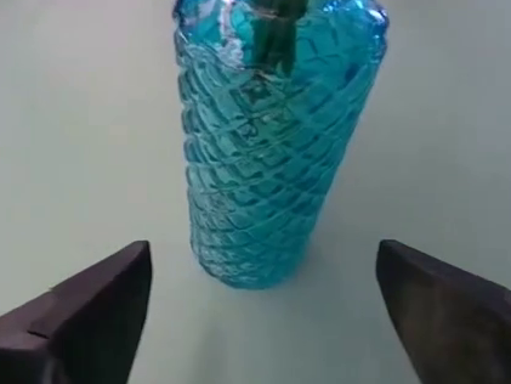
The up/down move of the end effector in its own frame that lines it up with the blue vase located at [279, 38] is 58 millimetres up.
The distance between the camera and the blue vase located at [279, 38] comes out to 86 millimetres.
